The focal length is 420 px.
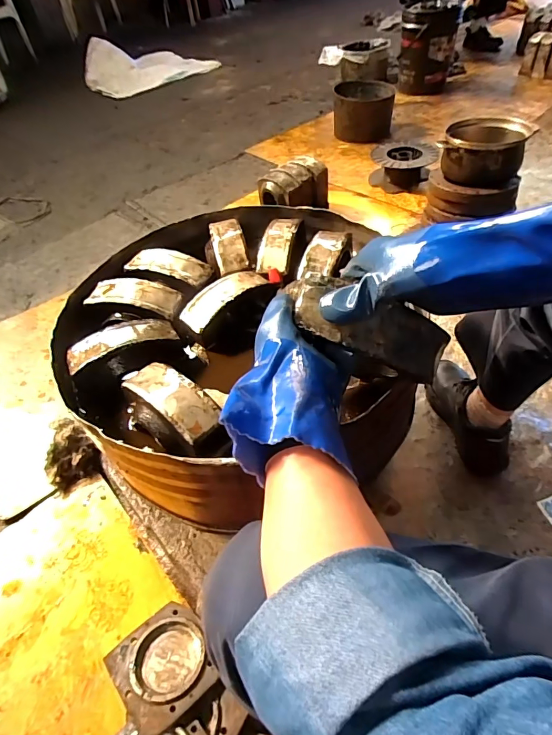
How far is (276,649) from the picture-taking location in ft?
0.66

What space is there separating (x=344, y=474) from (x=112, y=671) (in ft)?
2.12

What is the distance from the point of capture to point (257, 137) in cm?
192.1

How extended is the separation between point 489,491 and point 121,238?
58.41 inches

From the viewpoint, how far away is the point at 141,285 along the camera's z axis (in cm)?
70.6

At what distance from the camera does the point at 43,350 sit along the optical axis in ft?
4.09

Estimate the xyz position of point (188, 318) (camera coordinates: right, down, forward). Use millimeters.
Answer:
(-141, -79, 676)

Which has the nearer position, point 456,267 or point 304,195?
point 456,267

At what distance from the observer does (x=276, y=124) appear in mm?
1970

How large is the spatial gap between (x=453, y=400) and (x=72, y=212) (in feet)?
5.57

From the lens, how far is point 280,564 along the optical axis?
0.24 metres

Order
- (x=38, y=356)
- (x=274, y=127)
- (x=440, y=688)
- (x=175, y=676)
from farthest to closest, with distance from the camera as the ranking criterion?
(x=274, y=127), (x=38, y=356), (x=175, y=676), (x=440, y=688)

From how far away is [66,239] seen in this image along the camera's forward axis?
1634 mm

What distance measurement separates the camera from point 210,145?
6.450 ft

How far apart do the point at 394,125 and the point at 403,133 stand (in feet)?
0.30

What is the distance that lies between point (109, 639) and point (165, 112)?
95.13 inches

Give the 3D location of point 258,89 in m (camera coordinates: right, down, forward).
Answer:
(-0.092, -1.495, 2.248)

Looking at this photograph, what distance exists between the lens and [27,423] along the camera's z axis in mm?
1076

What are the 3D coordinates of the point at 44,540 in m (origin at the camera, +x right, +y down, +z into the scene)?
(-0.480, 0.360, 0.870)

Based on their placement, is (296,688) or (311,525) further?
(311,525)

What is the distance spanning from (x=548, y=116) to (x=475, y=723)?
6.765 ft

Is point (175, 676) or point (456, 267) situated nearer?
point (456, 267)

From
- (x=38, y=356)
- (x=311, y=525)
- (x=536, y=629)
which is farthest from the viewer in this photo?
(x=38, y=356)
